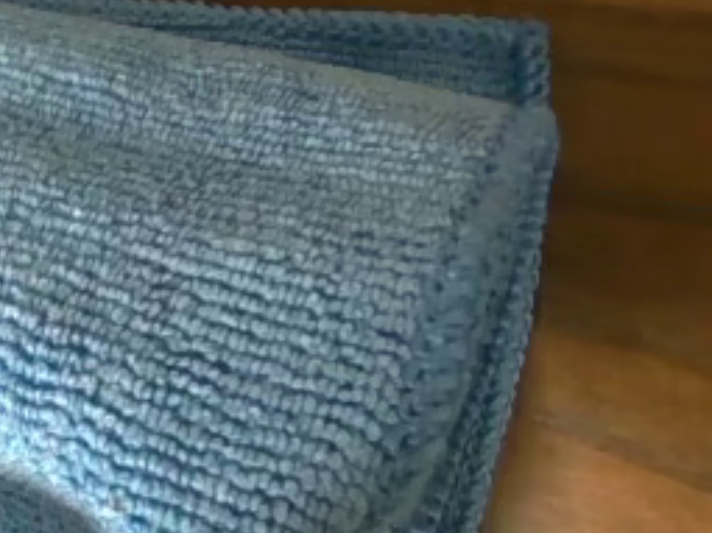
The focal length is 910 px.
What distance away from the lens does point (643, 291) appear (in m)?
0.133

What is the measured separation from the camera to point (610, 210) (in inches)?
5.25

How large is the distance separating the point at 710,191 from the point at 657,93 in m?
0.015

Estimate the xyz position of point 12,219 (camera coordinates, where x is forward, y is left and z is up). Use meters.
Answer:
(0.103, 0.041, 0.006)

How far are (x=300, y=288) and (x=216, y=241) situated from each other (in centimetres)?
1.2

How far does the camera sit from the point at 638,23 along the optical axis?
13.1 cm

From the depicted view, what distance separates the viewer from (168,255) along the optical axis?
96 mm

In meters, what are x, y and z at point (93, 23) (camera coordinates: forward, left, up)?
(0.137, 0.040, 0.037)

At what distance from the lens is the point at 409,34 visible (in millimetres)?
133

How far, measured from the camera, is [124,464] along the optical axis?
8.5 cm

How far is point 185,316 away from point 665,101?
75 millimetres

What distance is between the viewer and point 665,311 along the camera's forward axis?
13.3cm

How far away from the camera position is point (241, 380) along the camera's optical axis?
87 mm

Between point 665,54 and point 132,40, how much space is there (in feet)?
0.235

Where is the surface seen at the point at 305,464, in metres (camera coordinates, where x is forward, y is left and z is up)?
(0.082, 0.005, -0.018)

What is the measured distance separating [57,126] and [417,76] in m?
0.051

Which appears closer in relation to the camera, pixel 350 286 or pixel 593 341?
pixel 350 286

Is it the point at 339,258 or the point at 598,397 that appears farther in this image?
the point at 598,397

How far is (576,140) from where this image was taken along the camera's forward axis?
13.4 cm

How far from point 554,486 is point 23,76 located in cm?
9.6

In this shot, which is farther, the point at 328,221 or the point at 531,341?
the point at 531,341
